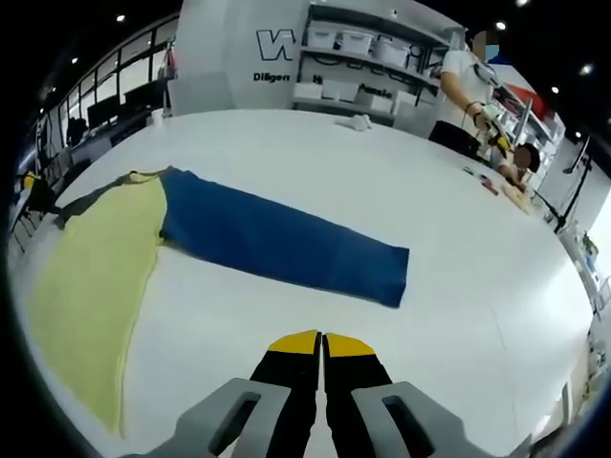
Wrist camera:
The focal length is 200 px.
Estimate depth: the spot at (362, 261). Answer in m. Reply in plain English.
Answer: The camera is separated from the spot at (362, 261) by 0.213 meters.
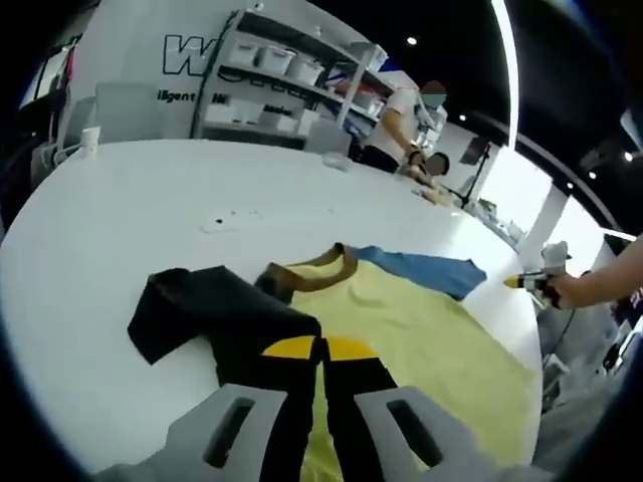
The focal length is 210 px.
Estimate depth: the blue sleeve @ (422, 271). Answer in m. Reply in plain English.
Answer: The camera is separated from the blue sleeve @ (422, 271) by 0.352 meters.
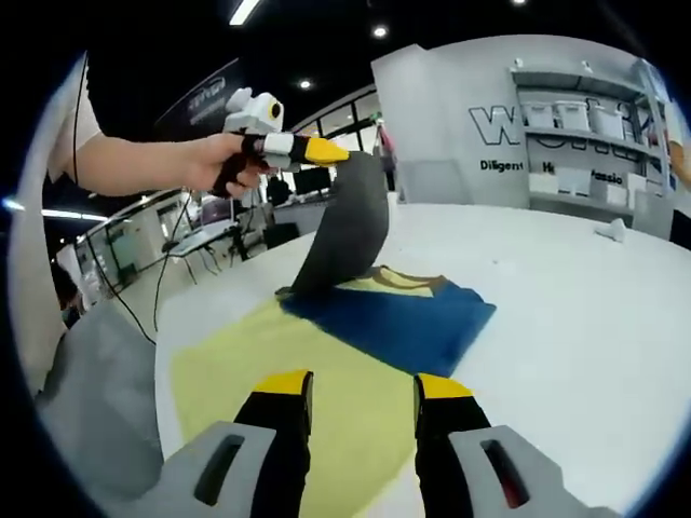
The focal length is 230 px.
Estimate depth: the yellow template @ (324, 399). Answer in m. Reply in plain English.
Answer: The camera is separated from the yellow template @ (324, 399) by 0.199 meters.
